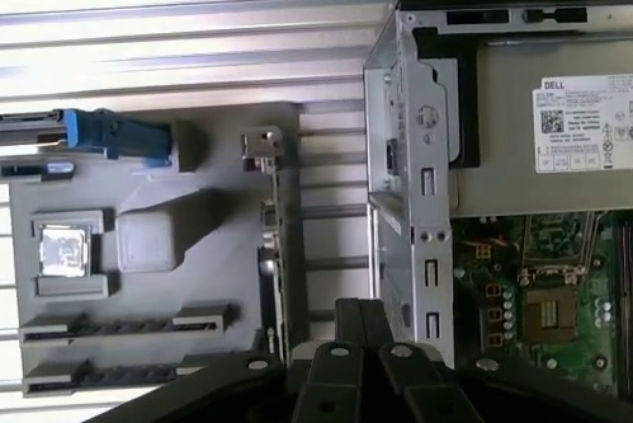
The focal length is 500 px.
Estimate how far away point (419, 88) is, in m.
0.207
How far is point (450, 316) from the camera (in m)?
0.208
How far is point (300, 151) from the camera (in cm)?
37.9
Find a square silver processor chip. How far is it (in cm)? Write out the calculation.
Pixel: (65, 243)
Opposite edges: (64, 225), (64, 276)
Span in pixels = 276 - 225 = 51 px
Actual span ≈ 3.7 cm
Distance from the camera = focal length · actual span / span in pixels = 500 · 3.7 / 51 = 36.3 cm
